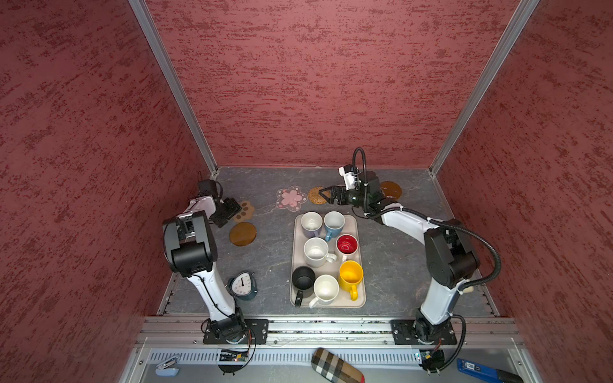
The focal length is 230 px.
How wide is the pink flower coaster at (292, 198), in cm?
15.2
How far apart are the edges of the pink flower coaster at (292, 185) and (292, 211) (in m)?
0.142
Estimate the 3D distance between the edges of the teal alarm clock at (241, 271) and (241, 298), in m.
0.088
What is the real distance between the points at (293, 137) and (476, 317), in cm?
101.4
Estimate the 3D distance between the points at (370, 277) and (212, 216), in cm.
60.8
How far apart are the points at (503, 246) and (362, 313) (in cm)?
55.2
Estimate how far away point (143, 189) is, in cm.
76.7
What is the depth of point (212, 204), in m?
0.722
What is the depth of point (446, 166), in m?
1.169
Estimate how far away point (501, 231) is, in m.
0.821
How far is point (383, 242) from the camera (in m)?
0.969
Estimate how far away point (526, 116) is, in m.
0.732
